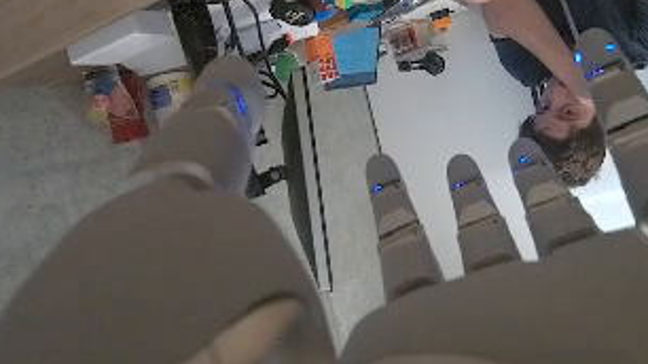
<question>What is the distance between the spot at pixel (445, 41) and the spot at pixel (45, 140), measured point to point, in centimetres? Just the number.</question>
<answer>167.1</answer>
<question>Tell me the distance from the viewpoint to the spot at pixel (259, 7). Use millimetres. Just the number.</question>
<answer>843</answer>
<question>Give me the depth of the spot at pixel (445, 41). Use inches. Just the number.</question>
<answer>83.8</answer>
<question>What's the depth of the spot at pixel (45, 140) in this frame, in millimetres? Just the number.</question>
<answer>1021</answer>
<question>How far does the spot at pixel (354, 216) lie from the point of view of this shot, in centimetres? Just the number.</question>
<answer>208.8</answer>
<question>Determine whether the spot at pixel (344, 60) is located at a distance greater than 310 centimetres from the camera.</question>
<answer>No</answer>
